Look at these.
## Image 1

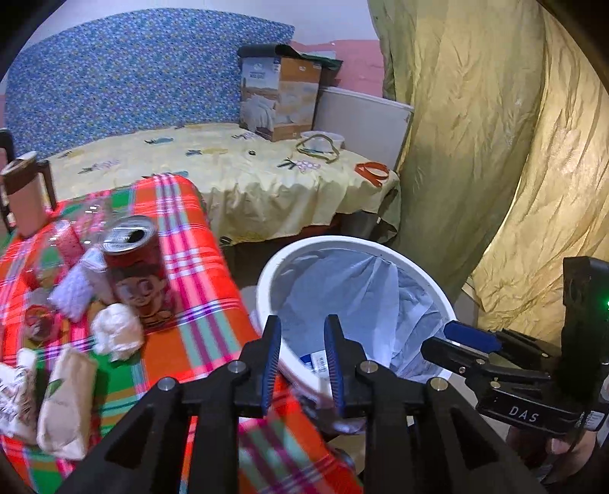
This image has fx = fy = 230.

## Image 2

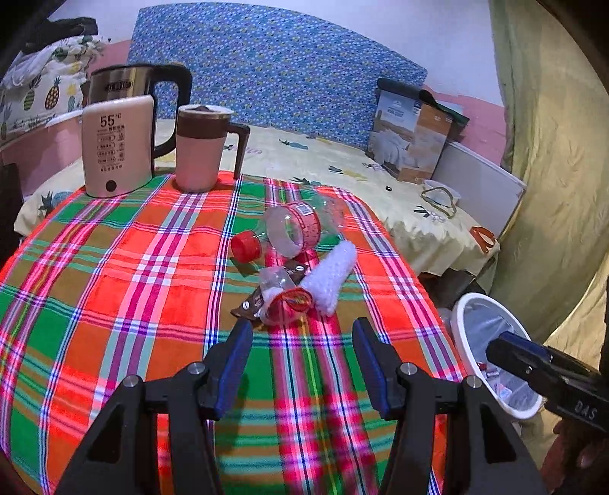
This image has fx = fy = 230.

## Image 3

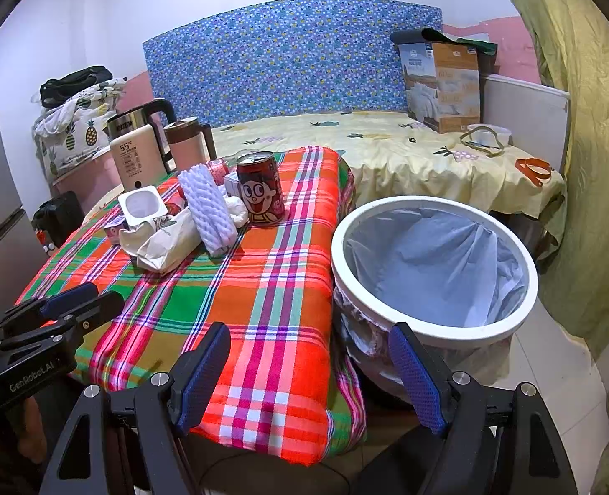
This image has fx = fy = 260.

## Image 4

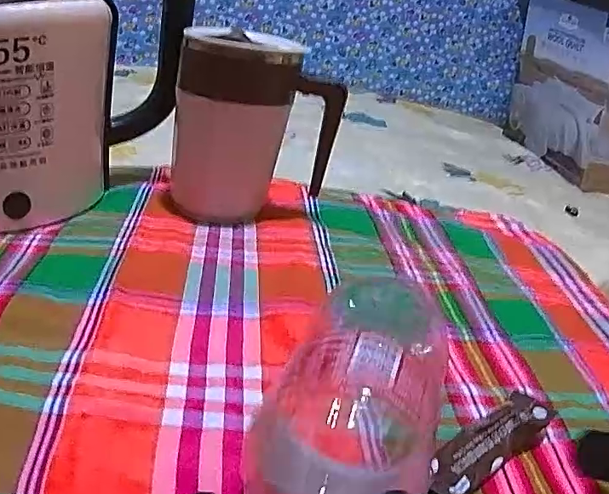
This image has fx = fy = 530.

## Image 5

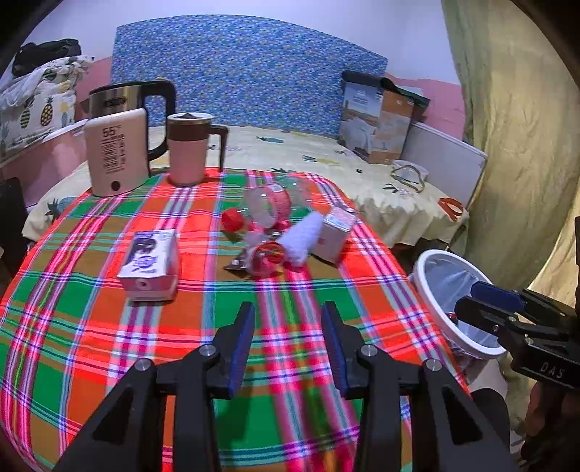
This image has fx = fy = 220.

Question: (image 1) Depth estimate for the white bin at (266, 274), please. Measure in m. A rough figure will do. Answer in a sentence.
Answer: The camera is separated from the white bin at (266, 274) by 0.24 m.

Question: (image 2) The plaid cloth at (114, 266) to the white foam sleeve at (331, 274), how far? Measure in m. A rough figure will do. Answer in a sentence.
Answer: From the plaid cloth at (114, 266) to the white foam sleeve at (331, 274) it is 0.22 m.

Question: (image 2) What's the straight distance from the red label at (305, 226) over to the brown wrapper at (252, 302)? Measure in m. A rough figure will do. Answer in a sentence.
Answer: The actual distance between the red label at (305, 226) and the brown wrapper at (252, 302) is close to 0.10 m.

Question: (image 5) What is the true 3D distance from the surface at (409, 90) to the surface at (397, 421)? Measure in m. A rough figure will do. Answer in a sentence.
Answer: From the surface at (409, 90) to the surface at (397, 421) it is 1.88 m.

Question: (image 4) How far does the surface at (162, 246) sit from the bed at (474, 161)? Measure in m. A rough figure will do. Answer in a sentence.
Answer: The actual distance between the bed at (474, 161) and the surface at (162, 246) is close to 0.94 m.

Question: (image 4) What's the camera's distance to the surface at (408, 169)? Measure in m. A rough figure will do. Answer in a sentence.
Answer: The distance between the lens and the surface at (408, 169) is 0.91 m.

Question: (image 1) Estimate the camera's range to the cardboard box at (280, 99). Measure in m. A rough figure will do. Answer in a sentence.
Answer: The cardboard box at (280, 99) lies at roughly 0.99 m from the camera.

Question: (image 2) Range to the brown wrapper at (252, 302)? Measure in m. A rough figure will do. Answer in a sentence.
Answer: The brown wrapper at (252, 302) is at a depth of 0.20 m.

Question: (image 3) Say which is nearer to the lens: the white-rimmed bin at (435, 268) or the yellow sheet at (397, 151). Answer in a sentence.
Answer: Out of the white-rimmed bin at (435, 268) and the yellow sheet at (397, 151), closest to the camera is the white-rimmed bin.

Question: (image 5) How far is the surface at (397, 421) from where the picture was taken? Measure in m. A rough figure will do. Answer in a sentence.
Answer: The surface at (397, 421) appears at a camera distance of 0.04 m.

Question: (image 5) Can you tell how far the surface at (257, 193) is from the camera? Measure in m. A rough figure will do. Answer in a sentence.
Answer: Along the camera's viewing axis, the surface at (257, 193) is 0.29 m out.

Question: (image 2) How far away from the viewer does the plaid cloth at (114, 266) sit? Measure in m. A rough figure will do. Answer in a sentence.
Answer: The picture puts the plaid cloth at (114, 266) at a depth of 0.18 m.

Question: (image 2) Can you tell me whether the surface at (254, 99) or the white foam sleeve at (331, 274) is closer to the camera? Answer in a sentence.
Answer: Of the surface at (254, 99) and the white foam sleeve at (331, 274), the shallower in depth is the white foam sleeve at (331, 274).

